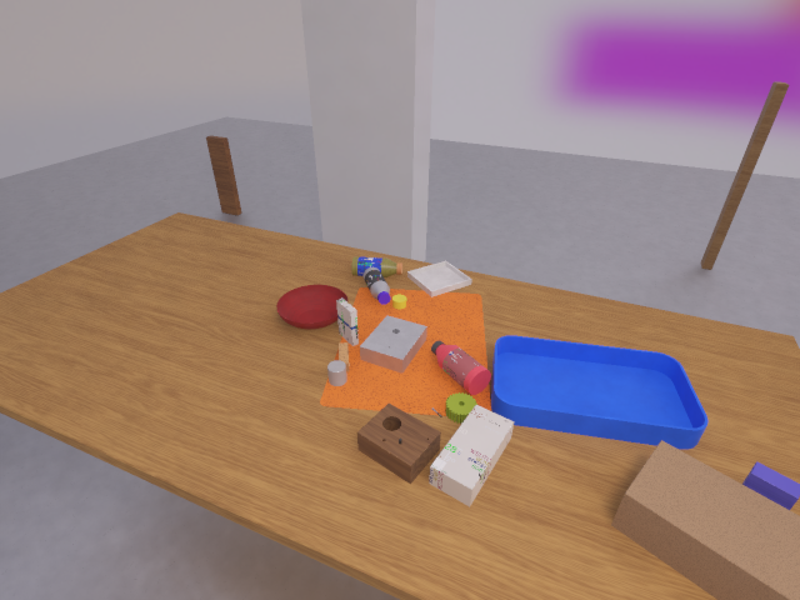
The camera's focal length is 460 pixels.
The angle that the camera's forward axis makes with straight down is 57°.
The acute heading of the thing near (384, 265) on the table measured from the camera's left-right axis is 6°.
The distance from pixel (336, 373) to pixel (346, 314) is 5.7 in.
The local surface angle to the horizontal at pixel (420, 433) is 0°.
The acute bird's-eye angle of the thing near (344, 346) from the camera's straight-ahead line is 7°.
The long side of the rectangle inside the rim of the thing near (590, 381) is 13.6 in.
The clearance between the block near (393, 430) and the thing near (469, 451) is 0.8 in.
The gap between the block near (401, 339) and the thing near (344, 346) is 1.0 in.
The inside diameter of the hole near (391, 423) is 1.2 in.
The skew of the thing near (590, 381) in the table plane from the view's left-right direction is 11°.
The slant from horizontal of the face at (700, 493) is 0°.
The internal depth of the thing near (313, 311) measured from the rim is 1.8 in.
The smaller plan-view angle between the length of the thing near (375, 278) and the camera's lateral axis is 73°.
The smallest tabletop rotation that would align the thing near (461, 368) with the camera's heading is 35°.
